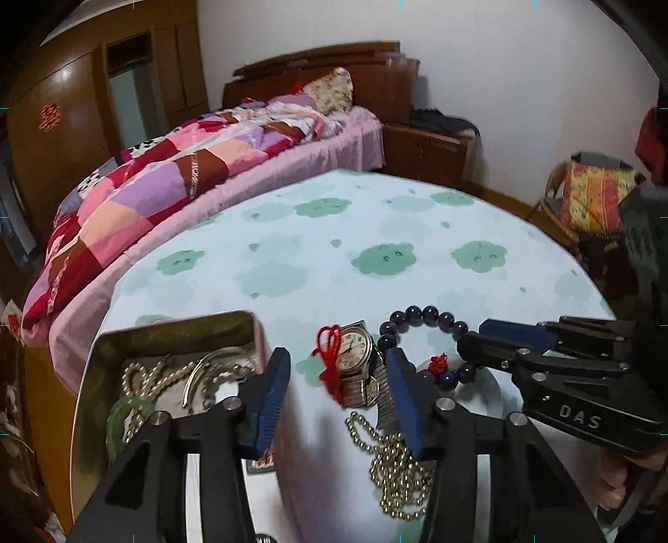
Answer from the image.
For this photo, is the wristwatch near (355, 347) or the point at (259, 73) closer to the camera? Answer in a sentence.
Of the wristwatch near (355, 347) and the point at (259, 73), the camera is closer to the wristwatch near (355, 347).

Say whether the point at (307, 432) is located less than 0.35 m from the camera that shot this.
yep

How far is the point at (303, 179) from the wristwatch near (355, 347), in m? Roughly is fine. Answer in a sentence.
In the real scene, the point at (303, 179) and the wristwatch near (355, 347) are separated by 0.98 m, point to point.

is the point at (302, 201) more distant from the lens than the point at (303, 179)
nope

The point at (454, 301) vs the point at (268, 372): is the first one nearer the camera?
nope

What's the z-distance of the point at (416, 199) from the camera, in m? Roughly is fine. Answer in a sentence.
Judging by eye, the point at (416, 199) is 0.32 m from the camera.

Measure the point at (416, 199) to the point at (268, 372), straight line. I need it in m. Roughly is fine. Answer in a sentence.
Between the point at (416, 199) and the point at (268, 372), the distance is 0.31 m.

